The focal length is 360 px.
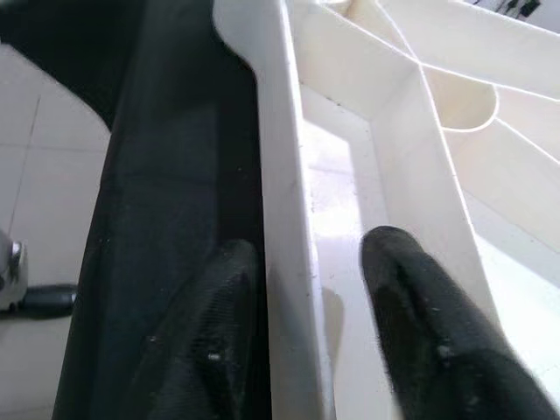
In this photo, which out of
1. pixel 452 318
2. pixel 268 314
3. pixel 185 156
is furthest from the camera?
pixel 185 156

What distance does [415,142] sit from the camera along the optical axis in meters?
0.156

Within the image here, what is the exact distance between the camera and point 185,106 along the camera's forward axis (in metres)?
0.152

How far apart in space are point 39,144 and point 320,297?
996 mm

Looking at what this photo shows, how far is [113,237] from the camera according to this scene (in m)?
0.117

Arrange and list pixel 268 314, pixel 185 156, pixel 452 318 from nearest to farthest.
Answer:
pixel 452 318
pixel 268 314
pixel 185 156

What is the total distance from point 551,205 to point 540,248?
0.028m

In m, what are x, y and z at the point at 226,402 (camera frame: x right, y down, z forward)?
(-0.009, 0.035, 0.064)

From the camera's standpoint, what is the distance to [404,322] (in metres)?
0.070

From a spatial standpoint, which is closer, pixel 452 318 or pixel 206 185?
pixel 452 318

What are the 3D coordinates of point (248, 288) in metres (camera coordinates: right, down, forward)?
(-0.007, 0.020, 0.085)

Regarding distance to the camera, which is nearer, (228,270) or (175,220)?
(228,270)

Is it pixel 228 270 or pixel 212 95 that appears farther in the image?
pixel 212 95

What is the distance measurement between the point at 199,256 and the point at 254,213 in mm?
25

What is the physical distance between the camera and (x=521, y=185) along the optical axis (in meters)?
0.178

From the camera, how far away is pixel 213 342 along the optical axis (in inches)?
2.51

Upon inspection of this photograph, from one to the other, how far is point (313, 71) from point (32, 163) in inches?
35.56

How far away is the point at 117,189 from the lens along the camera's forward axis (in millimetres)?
127

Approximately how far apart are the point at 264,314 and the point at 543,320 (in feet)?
0.481

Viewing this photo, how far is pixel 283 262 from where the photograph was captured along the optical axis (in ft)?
0.315

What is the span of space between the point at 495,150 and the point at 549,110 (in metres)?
0.054

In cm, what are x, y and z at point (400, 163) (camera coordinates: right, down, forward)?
(5.6, -2.0, 16.3)

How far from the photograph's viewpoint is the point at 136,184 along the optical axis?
0.426ft
